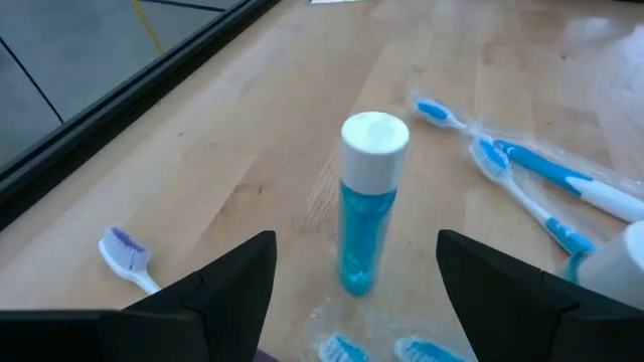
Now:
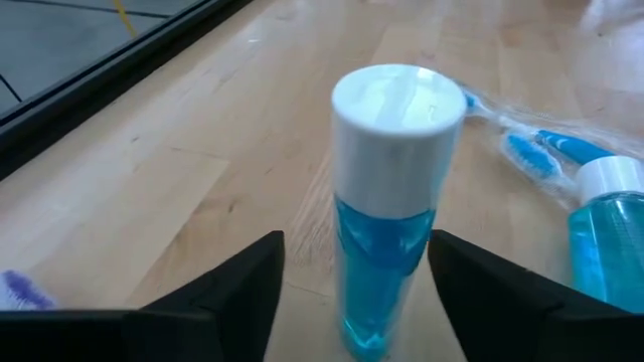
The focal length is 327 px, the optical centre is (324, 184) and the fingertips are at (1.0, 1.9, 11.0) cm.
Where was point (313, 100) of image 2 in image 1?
[322, 106]
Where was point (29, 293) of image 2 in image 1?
[129, 242]
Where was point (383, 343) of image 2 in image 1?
[367, 279]
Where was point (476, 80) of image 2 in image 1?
[454, 95]
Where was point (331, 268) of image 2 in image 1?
[334, 234]
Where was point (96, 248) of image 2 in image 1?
[163, 215]
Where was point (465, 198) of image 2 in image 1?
[437, 188]
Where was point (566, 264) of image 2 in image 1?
[515, 242]
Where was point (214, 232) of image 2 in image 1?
[248, 209]
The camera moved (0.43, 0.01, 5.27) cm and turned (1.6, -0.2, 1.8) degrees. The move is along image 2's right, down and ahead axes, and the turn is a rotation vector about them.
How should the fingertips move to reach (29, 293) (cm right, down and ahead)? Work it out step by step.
In image 1: (129, 242)
Lens distortion: small
Without the rotation = (129, 242) rotated by (-1.6, 0.2, -1.8) degrees = (132, 257)
Shift in x = 132 - 29 = 103 px
Pixels from centre = 132 - 324 = -192 px
Depth = (focal length * move right - pixels from centre * move ahead) / shift = (327 * 0.43 - (-192) * 5.27) / 103 = (140.61 - (-1011.84)) / 103 = 1152.45 / 103 = 11.2 cm
Right of the camera = (x - centre x) * depth / focal length = (29 - 324) * 11.2 / 327 = -10.1 cm
Down from the camera = (y - centre y) * depth / focal length = (293 - 184) * 11.2 / 327 = 3.7 cm
From the fingertips = (right, down, depth) - fingertips = (-10.1, 3.7, 11.2) - (1.0, 1.9, 11.0) = (-11.1, 1.8, 0.2) cm
Between the fingers? no
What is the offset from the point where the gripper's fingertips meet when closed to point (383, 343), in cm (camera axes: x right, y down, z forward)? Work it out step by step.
In image 1: (367, 279)
Lens distortion: small
Without the rotation = (367, 279) rotated by (-1.6, 0.2, -1.8) degrees = (372, 288)
Shift in y = 288 - 343 = -55 px
Pixels from centre = 288 - 184 = 104 px
Depth = (focal length * move down - pixels from centre * move ahead) / shift = (327 * 0.01 - 104 * 5.27) / (-55) = (3.27 - 548.08) / (-55) = -544.81 / (-55) = 9.9 cm
Right of the camera = (x - centre x) * depth / focal length = (383 - 324) * 9.9 / 327 = 1.8 cm
Down from the camera = (y - centre y) * depth / focal length = (343 - 184) * 9.9 / 327 = 4.8 cm
From the fingertips = (right, down, depth) - fingertips = (1.8, 4.8, 9.9) - (1.0, 1.9, 11.0) = (0.8, 2.9, -1.1) cm
Between the fingers? no
